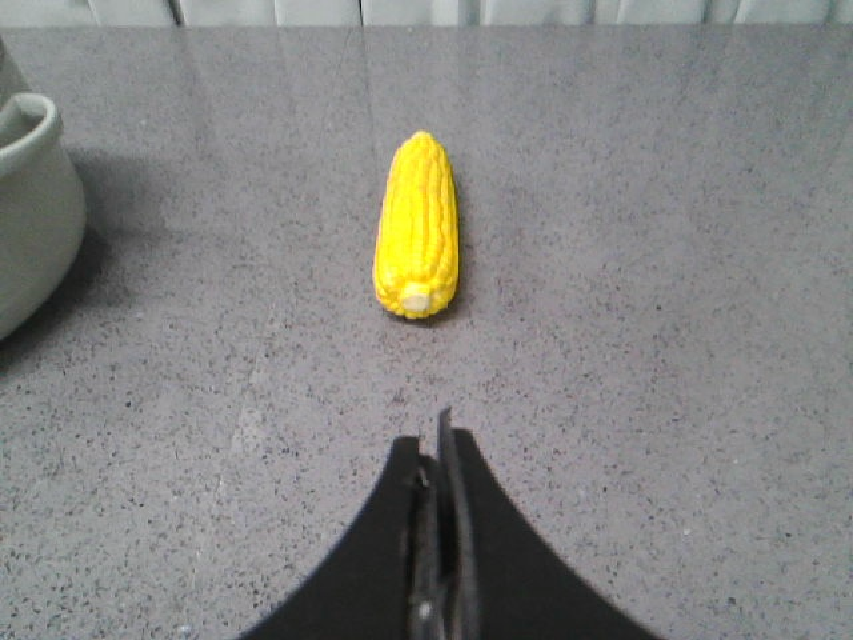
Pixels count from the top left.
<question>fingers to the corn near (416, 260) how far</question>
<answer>258 mm.</answer>
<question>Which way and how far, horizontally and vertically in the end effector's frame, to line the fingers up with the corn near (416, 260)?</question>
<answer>8 mm to the left, 35 mm down.</answer>
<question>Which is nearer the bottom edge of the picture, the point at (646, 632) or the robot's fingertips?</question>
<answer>The point at (646, 632).</answer>
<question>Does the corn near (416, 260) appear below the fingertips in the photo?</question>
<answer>No.</answer>
